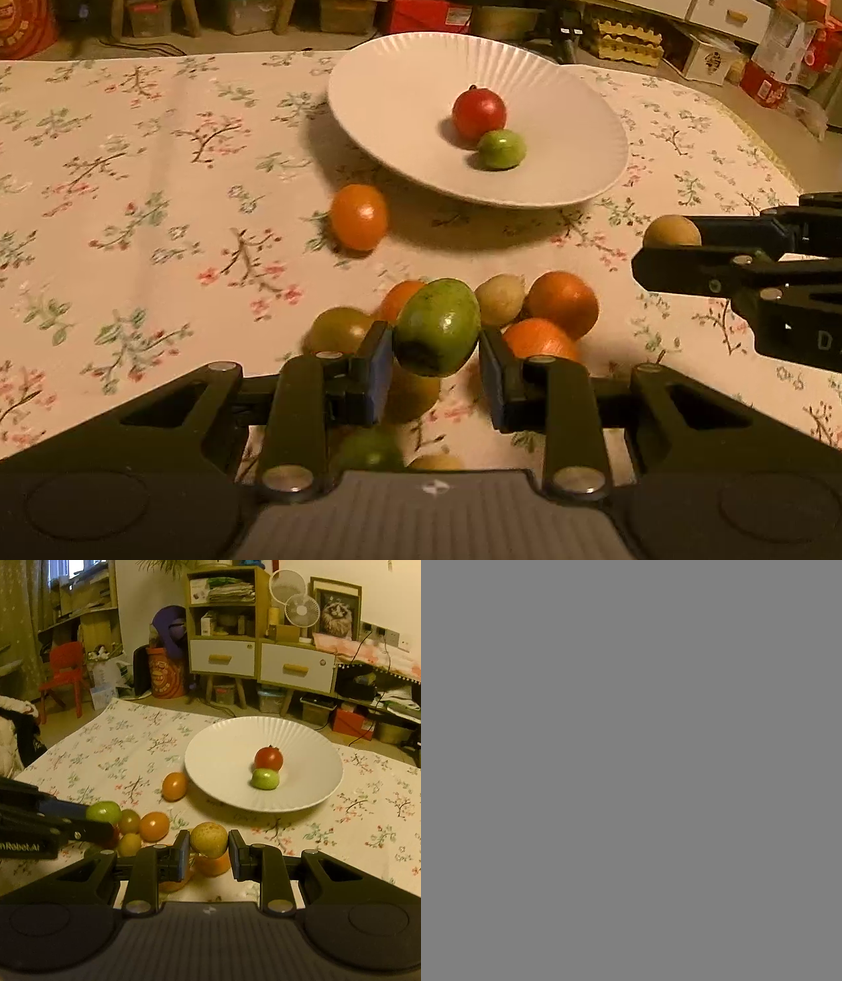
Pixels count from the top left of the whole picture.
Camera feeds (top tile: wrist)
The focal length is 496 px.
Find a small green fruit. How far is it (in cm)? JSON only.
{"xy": [501, 150], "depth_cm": 31.8}
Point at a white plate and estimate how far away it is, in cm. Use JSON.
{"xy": [382, 79], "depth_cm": 35.0}
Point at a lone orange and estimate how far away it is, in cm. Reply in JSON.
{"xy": [357, 216], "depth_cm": 25.5}
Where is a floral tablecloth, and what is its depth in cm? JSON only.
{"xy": [117, 165], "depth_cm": 26.9}
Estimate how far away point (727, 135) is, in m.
0.472
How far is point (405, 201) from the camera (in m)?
0.299
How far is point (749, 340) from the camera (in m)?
0.264
